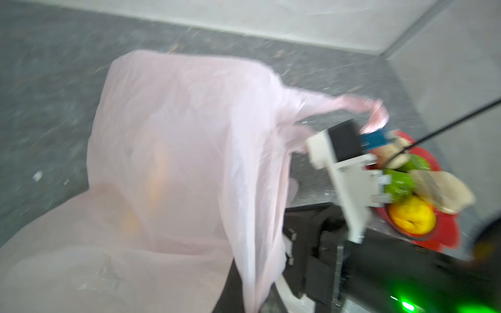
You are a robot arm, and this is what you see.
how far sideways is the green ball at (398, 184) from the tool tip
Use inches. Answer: Probably 11.9 in to the right.
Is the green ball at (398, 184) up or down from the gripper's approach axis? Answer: The gripper should go down.
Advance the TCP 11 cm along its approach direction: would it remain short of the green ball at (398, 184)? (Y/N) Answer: Y
